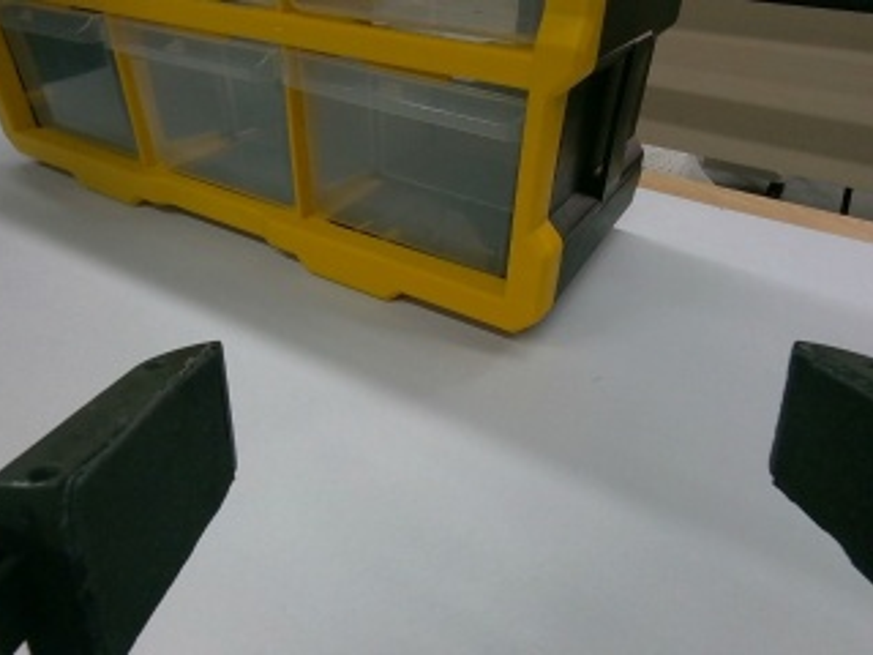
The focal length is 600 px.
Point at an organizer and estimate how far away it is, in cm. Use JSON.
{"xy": [396, 132], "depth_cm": 25.7}
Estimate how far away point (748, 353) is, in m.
0.27
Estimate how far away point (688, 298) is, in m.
0.31
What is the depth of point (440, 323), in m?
0.28
